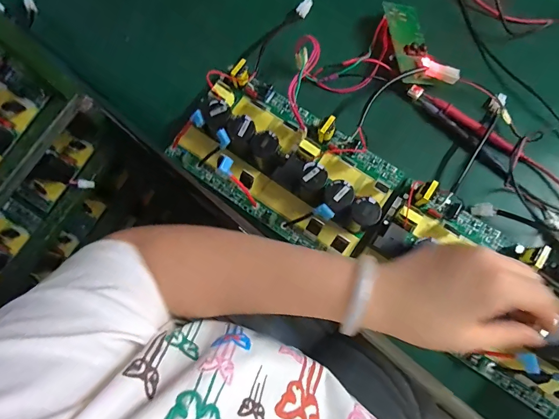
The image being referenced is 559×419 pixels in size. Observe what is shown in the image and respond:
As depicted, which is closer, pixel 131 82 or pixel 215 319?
pixel 215 319

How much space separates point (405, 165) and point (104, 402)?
35.8 centimetres

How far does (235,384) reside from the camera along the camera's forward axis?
0.782 feet

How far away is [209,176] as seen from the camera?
0.41 metres

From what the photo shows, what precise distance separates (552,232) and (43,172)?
661mm

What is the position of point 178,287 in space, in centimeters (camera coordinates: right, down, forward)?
(-8.5, 6.6, 30.5)

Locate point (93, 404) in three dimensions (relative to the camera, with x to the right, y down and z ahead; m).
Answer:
(-0.095, 0.100, 0.184)

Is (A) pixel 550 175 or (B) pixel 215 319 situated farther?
(A) pixel 550 175

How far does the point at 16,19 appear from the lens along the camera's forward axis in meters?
0.50

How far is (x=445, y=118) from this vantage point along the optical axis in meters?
0.41

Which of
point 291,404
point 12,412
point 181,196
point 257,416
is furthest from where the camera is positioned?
point 181,196

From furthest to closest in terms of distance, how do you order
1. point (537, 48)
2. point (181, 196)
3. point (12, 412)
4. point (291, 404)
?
point (181, 196), point (537, 48), point (291, 404), point (12, 412)

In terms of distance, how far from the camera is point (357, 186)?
0.41 m

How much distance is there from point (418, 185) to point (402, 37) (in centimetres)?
18.1

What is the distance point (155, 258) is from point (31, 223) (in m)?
0.34

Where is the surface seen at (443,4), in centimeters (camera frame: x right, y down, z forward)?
(21.8, -27.3, 47.9)

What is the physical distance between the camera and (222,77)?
43.1 cm

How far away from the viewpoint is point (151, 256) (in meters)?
0.29

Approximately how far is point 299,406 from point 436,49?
48.4 centimetres

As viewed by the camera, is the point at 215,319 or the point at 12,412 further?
the point at 215,319

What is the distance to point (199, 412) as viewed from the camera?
0.21 m

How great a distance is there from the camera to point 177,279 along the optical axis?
30.2 cm

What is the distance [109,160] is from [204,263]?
1.038 ft
